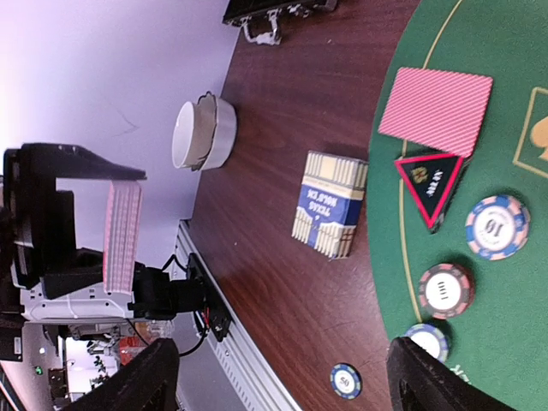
Report the blue-white chip located at 345,377's offset above or below the gripper's aim line in the end effector's frame. A rough figure will do. That's 17 centimeters down, gripper frame.
What two moves in the plane at right angles to the fingers would put the TCP in line with the small box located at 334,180? A rough figure will do. That's 5 centimeters right and 0 centimeters up.
Sideways, where's the blue-white chip located at 345,377 compared to the fingertips? A rough figure will do. Looks like 6 centimeters right.
What is the projected distance from the fingertips to the small box along the approach direction? A rough figure will do. Still 18 centimeters.
